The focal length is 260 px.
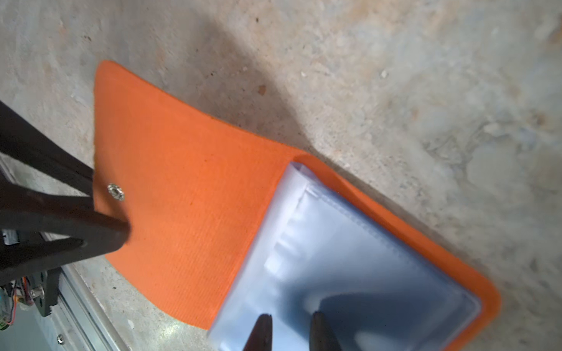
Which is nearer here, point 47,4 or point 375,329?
point 375,329

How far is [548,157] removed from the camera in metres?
0.06

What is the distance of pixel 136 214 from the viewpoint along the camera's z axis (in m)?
0.11

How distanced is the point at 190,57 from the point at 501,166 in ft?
0.42

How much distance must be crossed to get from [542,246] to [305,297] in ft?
0.23

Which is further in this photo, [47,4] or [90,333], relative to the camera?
[90,333]

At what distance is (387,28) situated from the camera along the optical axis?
0.08 metres

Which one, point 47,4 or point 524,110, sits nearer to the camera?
point 524,110

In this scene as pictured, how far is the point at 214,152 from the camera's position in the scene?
0.322 feet

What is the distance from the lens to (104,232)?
110mm

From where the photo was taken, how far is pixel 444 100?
0.07 meters

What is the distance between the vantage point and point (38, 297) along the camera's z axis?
0.27 metres

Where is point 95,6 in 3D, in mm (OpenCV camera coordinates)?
(-114, -98, 164)

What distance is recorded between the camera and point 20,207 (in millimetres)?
87

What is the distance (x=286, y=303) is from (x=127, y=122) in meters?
0.09

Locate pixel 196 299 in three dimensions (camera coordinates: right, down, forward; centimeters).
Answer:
(-4.0, 5.6, 12.4)

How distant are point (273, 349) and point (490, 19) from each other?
12.5 centimetres

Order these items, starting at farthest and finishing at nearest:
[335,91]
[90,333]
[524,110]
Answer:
[90,333]
[335,91]
[524,110]

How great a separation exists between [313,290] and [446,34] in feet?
0.28

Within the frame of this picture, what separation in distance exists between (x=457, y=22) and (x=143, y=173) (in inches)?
4.57

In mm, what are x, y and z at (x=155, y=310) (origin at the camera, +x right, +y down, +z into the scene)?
(-83, 84, 172)

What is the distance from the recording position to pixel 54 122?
0.724 ft

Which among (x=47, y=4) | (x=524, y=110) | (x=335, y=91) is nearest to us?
(x=524, y=110)
